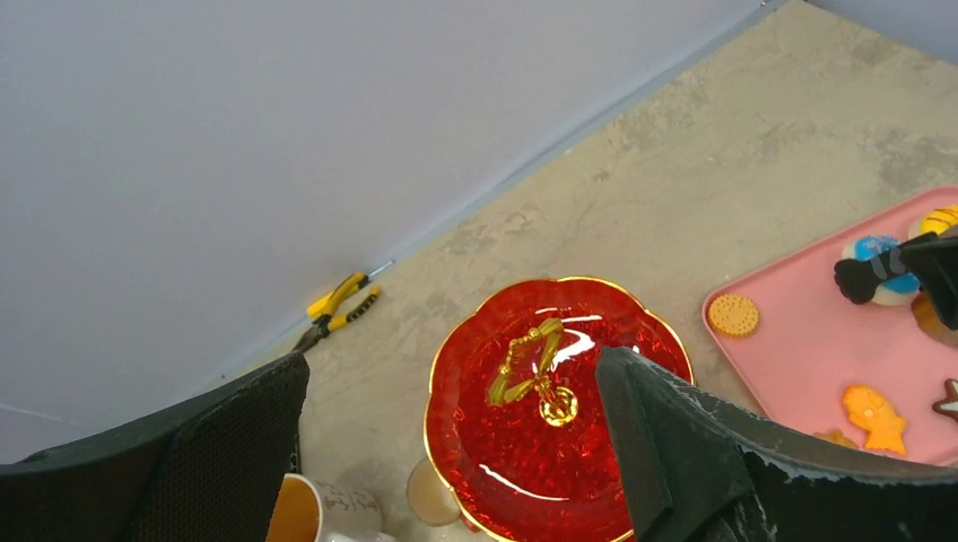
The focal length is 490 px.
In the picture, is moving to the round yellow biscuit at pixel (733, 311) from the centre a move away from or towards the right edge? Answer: Towards.
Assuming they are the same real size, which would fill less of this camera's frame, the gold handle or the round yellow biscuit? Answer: The round yellow biscuit.
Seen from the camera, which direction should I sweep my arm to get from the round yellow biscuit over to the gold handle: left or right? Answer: Left.
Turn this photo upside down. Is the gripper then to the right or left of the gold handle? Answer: Right.
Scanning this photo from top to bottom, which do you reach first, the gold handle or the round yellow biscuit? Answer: The round yellow biscuit.
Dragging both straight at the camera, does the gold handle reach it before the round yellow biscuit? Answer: Yes.
